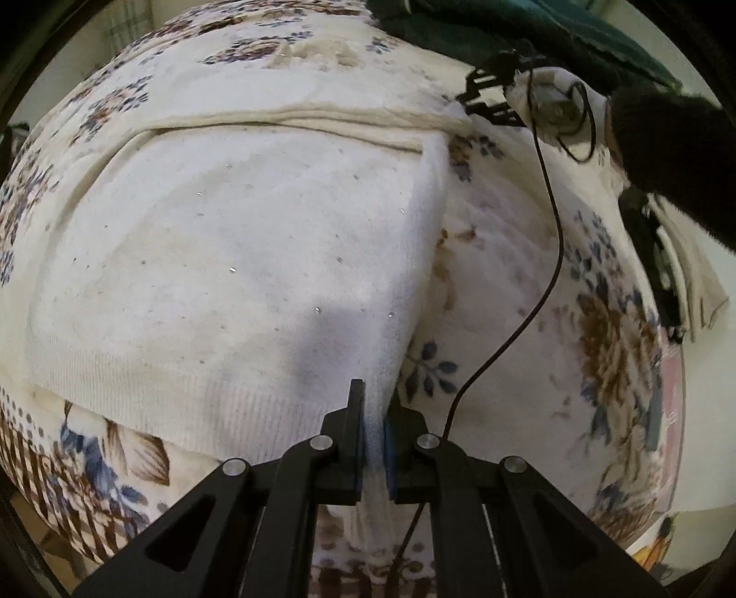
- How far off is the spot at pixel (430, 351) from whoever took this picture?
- Close to 224 mm.
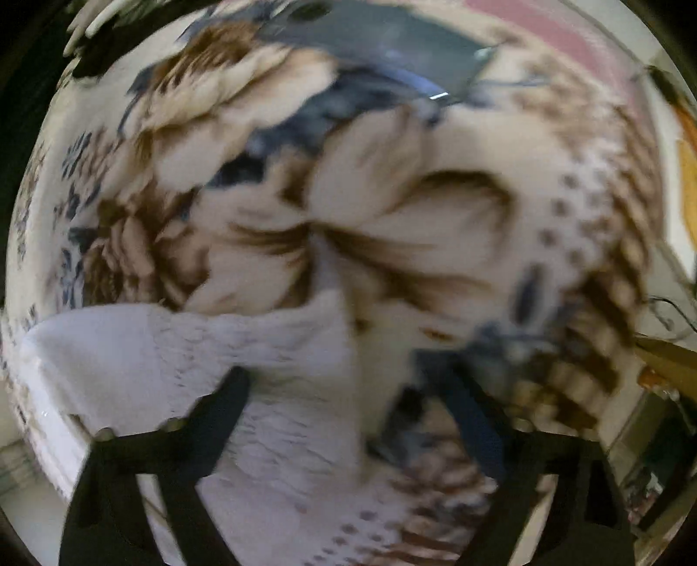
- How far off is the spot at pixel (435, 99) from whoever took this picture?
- Close to 68 mm.
